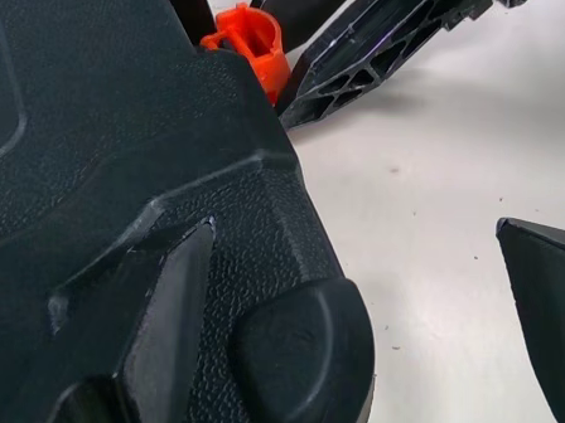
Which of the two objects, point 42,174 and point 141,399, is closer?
point 141,399

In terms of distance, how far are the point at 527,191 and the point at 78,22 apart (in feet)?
0.503

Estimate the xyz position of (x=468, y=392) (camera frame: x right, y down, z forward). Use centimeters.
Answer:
(5.4, 5.3, 14.1)

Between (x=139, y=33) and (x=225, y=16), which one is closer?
(x=139, y=33)

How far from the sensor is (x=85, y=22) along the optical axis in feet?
0.445

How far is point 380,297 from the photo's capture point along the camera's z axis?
6.10 inches

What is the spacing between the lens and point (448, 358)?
0.479 feet

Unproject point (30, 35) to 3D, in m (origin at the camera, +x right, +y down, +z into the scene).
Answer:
(-0.066, -0.046, 0.134)

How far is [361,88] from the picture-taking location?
166 mm

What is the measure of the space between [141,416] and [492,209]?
14.1 cm

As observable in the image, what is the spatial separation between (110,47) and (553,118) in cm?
16.2

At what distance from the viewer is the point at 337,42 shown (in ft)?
0.505

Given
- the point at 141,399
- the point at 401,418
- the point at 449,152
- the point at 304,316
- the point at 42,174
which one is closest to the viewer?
the point at 141,399

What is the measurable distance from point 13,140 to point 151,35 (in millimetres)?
43

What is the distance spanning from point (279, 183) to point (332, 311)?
3.2 cm

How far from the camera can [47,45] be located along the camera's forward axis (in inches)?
5.21

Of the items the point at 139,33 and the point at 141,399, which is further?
the point at 139,33

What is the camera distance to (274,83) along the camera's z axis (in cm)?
16.2

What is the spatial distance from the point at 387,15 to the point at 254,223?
0.084 meters

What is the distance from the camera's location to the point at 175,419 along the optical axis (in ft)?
0.256

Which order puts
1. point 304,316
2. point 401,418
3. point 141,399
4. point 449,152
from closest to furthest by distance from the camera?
point 141,399 → point 304,316 → point 401,418 → point 449,152

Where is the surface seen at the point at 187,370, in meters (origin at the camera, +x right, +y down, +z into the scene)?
(-0.016, 0.028, 0.088)

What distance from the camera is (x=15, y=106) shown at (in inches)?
4.90
